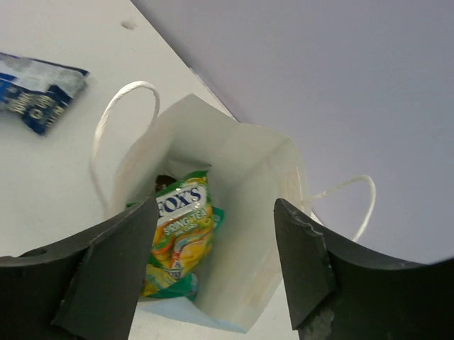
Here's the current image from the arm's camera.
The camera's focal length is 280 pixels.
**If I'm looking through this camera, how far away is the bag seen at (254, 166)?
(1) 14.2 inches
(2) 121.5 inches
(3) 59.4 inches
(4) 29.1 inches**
1

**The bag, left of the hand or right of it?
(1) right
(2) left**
1

